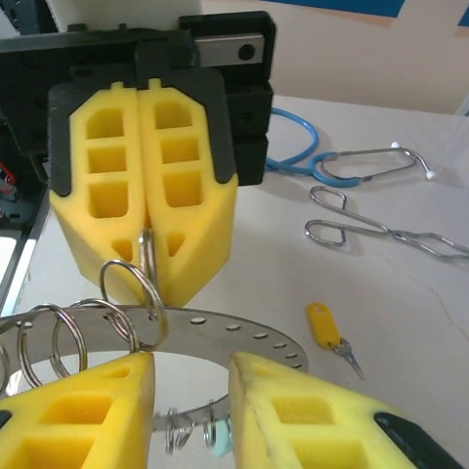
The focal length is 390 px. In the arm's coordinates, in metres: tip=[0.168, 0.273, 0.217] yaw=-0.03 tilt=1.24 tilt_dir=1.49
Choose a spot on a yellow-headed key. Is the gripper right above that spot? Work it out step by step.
Yellow-headed key: at (323, 324)
Where the gripper would land: below the image
Offset right in the image ~ 0.148 m
Offset up in the image ~ 0.141 m
Image right, in the arm's axes = (cos(yaw), sin(yaw)) = (cos(-0.03), sin(-0.03)) = (1.000, -0.030)
Image up, in the arm's axes = (-sin(yaw), cos(yaw)) = (0.030, 1.000)
Move = offset right * image right + offset up * image up = 0.148 * (1.000, -0.030) + 0.141 * (0.030, 1.000) = (0.152, 0.137) m
Target = tip + move = (0.168, 0.273) + (0.152, 0.137) = (0.320, 0.410) m
Length of the move = sqrt(0.152**2 + 0.137**2) = 0.205 m
Lined up (within 0.02 m)? 0.205 >= 0.02, so no
